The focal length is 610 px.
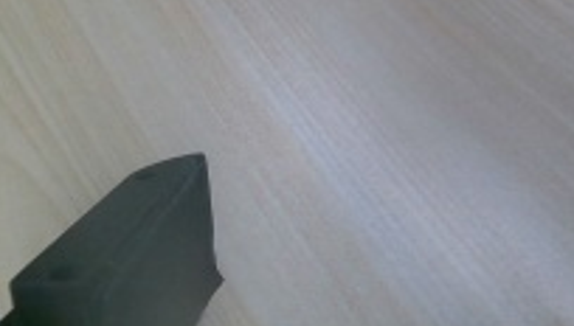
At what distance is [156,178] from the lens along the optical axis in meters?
0.088

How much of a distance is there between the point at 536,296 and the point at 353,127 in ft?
0.209

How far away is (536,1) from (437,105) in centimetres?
4.8

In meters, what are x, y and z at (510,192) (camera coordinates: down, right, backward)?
(0.008, 0.056, -0.147)

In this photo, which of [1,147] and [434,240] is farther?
[1,147]

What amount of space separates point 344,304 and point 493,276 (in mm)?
35

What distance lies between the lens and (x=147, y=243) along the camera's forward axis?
0.074 m

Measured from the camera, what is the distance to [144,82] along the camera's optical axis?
184 mm

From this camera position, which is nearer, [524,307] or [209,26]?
[524,307]

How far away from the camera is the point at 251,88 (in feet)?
0.577

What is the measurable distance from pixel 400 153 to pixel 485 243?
0.032 meters

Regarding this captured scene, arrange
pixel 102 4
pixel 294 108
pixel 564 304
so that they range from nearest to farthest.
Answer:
pixel 564 304, pixel 294 108, pixel 102 4

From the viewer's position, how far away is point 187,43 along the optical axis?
188mm

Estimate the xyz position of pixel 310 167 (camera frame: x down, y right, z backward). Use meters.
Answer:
(0.001, 0.007, -0.161)

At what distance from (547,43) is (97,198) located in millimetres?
130

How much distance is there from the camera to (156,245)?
0.251 feet

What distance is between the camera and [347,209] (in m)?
0.153

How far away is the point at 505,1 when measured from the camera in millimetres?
175

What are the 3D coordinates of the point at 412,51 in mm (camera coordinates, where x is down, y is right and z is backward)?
(-32, 36, -172)

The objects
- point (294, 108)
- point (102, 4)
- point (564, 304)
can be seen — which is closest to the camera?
point (564, 304)

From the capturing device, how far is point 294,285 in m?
0.147

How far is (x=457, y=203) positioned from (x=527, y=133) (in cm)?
2.8

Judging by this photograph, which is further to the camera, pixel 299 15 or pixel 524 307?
pixel 299 15
